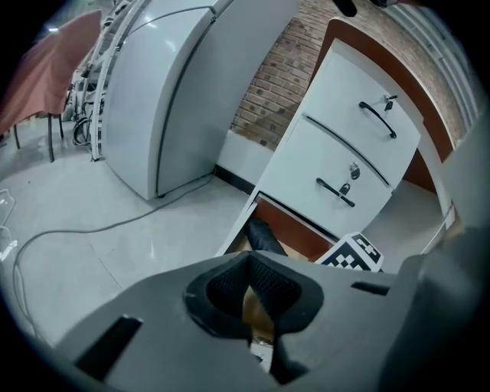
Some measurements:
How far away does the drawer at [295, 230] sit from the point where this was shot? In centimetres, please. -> The camera is 31.8 cm from the drawer at [295, 230].
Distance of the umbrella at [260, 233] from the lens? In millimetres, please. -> That's 285 mm.
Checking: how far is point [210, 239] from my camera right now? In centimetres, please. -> Roughly 42.3 cm.
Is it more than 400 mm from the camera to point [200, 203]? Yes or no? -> yes
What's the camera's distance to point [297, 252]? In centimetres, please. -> The depth is 37.1 cm.
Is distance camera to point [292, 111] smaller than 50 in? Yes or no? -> yes
